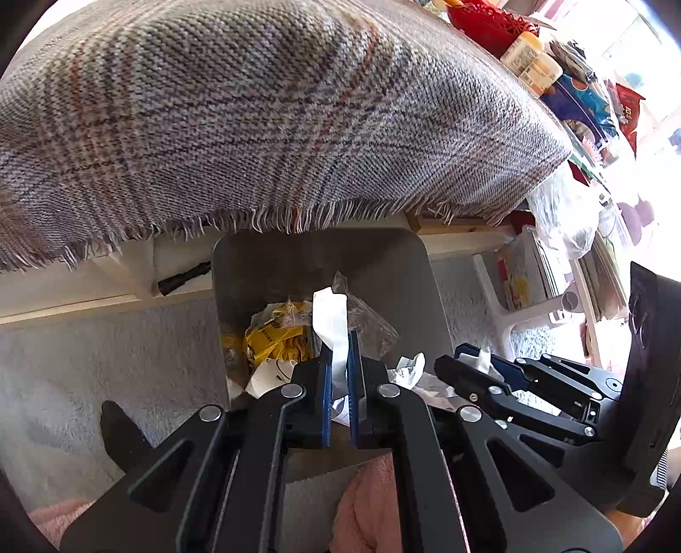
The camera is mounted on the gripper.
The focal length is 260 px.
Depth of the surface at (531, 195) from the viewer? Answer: 356 mm.
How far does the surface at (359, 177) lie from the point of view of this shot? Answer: 171 mm.
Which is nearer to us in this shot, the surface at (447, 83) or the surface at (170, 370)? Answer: The surface at (447, 83).
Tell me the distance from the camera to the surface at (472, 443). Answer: 50 mm.
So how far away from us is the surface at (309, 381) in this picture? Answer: 86 mm.
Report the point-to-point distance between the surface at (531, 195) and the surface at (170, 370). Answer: 653 mm.
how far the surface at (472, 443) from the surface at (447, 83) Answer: 150 mm.
